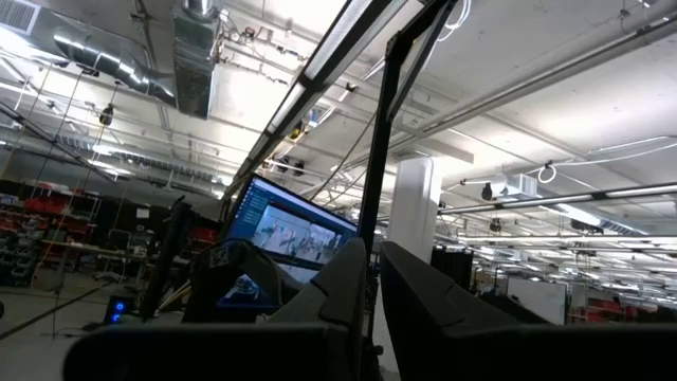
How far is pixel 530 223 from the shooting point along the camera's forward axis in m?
4.022

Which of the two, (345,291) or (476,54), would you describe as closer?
(345,291)

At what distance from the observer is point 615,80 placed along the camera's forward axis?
1.751m

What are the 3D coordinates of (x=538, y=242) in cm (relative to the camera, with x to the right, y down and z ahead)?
(238.1, 58.8, 410.1)

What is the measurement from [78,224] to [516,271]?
17.427ft

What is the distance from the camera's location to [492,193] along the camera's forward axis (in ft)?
10.144

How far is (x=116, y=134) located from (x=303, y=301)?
4789 mm

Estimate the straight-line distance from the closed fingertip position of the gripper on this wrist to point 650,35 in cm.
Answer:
187.5

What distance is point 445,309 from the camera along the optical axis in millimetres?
63

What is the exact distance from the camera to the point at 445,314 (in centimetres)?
6.1

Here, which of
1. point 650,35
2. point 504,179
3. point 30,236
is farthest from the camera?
point 30,236

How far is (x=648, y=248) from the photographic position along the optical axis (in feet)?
12.310

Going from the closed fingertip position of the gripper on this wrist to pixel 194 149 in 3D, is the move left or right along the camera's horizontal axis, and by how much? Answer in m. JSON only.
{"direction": "left", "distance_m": 1.743}

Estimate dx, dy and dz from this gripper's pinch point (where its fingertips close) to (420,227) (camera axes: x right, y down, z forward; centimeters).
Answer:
(58.3, 22.8, 246.4)

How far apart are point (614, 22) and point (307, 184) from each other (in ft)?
10.351

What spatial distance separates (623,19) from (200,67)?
2.210m

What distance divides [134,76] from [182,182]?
5.983 feet

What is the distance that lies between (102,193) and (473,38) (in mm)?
4356

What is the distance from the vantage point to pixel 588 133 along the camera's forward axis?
221.8 centimetres

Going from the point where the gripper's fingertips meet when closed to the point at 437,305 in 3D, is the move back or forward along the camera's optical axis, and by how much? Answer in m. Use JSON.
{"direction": "back", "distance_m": 0.045}

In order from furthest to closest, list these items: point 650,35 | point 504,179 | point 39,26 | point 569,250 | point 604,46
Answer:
point 569,250
point 504,179
point 39,26
point 604,46
point 650,35

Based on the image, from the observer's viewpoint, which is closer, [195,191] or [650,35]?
[650,35]

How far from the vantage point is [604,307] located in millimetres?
3932

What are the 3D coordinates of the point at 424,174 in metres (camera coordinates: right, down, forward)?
(0.637, -0.153, 2.625)

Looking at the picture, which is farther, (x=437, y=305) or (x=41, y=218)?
(x=41, y=218)

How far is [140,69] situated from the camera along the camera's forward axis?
251.8cm

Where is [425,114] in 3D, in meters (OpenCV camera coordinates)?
(0.553, -0.520, 2.246)
